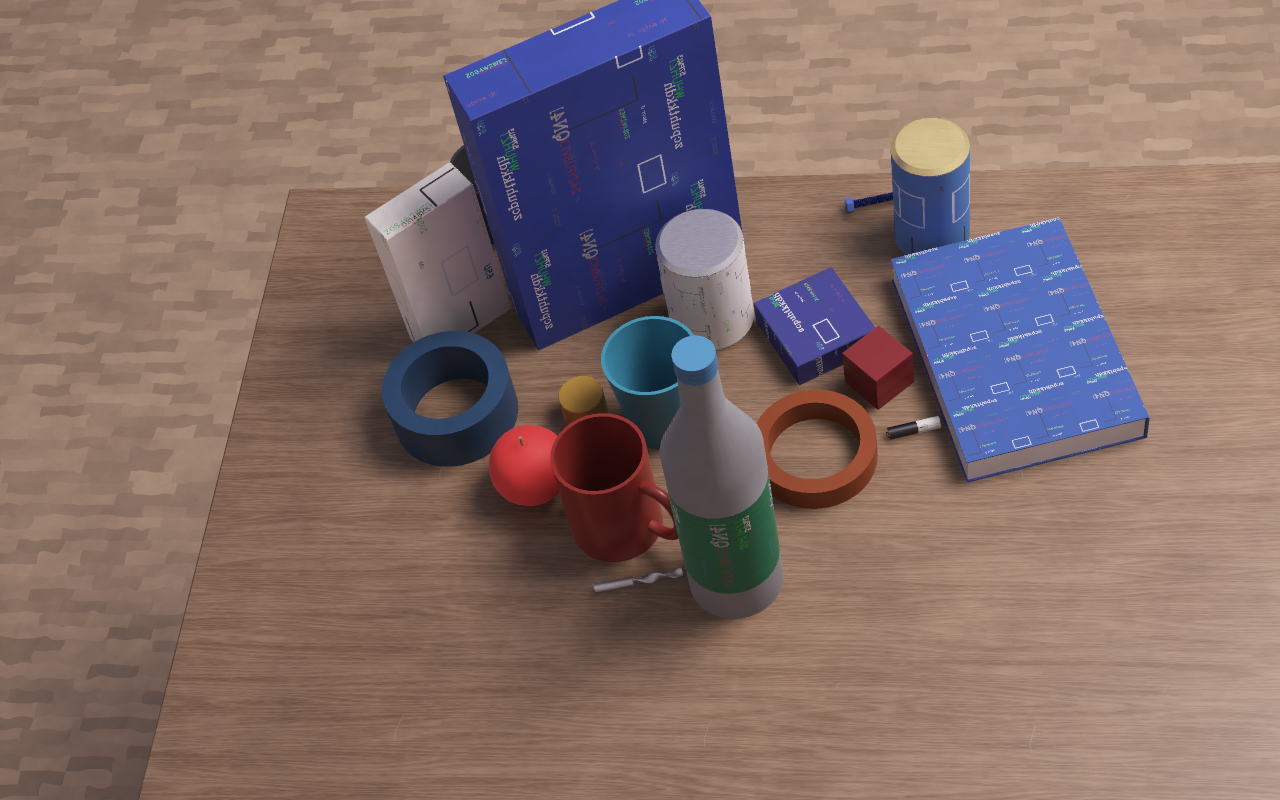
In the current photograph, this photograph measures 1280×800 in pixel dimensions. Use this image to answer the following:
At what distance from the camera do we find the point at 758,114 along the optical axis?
9.499ft

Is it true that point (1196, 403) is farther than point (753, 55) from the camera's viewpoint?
No

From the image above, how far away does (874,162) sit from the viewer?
2810 millimetres

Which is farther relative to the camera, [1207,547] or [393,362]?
[393,362]

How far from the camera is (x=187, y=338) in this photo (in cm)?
279.4

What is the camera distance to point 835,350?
1.652 metres

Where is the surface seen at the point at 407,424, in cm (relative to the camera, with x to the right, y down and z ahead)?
(-19.5, 2.1, 164.0)

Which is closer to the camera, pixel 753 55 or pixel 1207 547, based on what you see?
pixel 1207 547

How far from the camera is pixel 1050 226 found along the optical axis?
1693mm

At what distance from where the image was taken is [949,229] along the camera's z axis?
168.7cm

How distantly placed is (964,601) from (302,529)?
555 mm

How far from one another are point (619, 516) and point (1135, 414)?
0.423 m

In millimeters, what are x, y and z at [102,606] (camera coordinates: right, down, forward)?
(-700, 269, 2547)

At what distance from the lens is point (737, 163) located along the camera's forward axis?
2845 mm

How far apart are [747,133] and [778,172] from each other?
0.093 meters

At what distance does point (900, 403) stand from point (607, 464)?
253 mm

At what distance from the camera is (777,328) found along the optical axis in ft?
5.482
